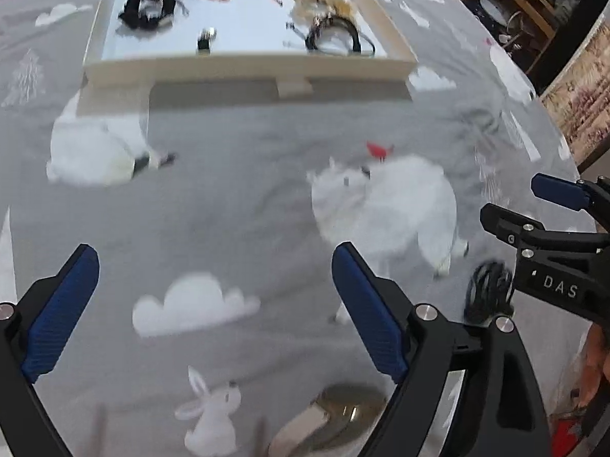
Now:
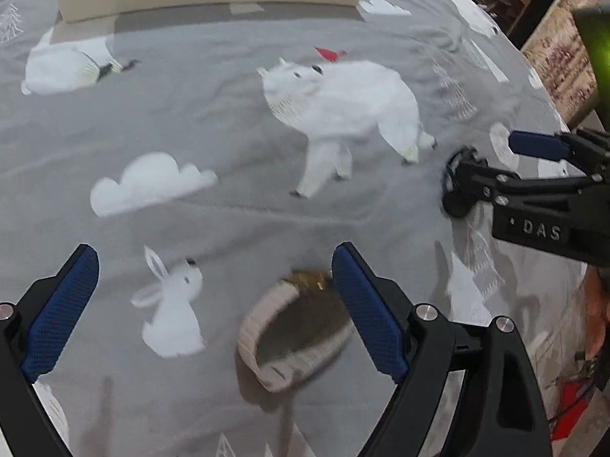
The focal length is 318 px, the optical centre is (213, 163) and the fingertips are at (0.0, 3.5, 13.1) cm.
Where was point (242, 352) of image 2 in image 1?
[271, 455]
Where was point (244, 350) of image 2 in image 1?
[273, 454]
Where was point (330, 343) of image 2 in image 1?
[346, 447]
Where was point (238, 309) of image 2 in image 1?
[271, 421]
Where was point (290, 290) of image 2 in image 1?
[320, 416]
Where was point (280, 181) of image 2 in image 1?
[320, 306]
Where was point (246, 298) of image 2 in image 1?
[278, 412]
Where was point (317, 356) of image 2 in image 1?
out of view
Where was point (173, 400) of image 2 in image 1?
out of view
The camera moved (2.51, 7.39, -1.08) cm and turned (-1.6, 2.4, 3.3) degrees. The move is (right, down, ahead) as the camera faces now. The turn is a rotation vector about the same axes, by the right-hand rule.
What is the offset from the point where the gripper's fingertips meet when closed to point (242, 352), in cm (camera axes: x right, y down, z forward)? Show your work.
Match in image 1: (271, 455)
Lens distortion: too large to triangulate
Depth by eye ≈ 14.1 cm
Right of the camera ≈ 1.5 cm
Down from the camera ≈ 9.7 cm
Offset = (right, down, depth) - fingertips = (1.5, 9.7, 14.1) - (0.0, 3.5, 13.1) = (1.5, 6.2, 1.0) cm
Between the fingers? no
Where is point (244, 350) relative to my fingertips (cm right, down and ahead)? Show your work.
Match in image 1: (273, 454)
Lens distortion: too large to triangulate
Depth by eye ≈ 13.8 cm
Right of the camera ≈ 1.6 cm
Down from the camera ≈ 9.4 cm
Offset = (right, down, depth) - fingertips = (1.6, 9.4, 13.8) - (0.0, 3.5, 13.1) = (1.6, 5.9, 0.7) cm
Between the fingers? no
